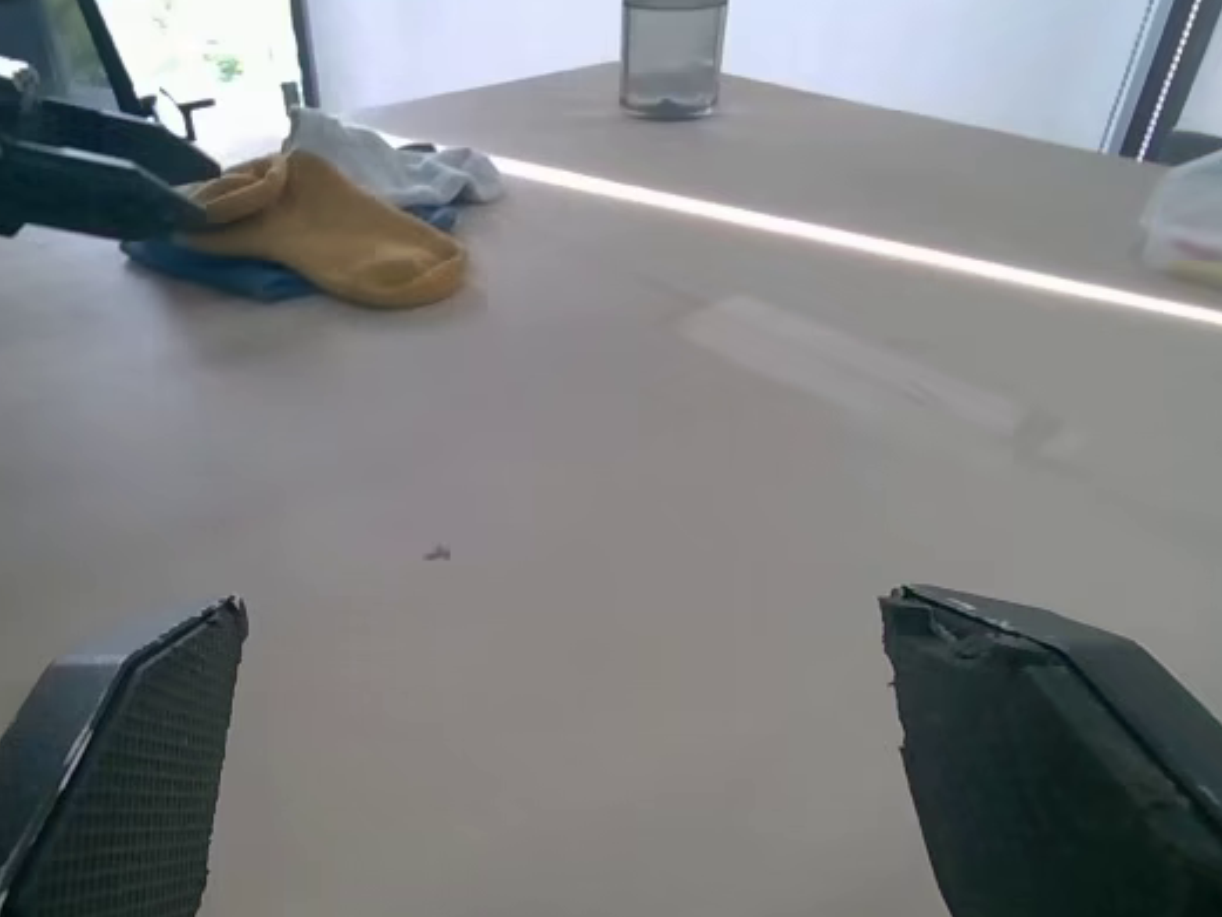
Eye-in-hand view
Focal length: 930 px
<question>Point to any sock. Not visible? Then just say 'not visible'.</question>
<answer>(x=324, y=221)</answer>
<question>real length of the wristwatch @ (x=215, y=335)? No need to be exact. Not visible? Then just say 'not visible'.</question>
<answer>not visible</answer>
